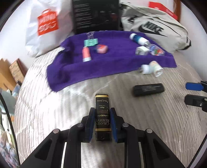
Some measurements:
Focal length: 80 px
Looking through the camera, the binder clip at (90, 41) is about 0.23 m away.
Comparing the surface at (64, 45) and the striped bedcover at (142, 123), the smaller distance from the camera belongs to the striped bedcover at (142, 123).
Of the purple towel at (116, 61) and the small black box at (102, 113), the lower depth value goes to the small black box.
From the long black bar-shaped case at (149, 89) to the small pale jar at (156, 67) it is 0.07 m.
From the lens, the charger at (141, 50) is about 0.19 m away.
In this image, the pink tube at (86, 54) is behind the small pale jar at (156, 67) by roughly 0.04 m.
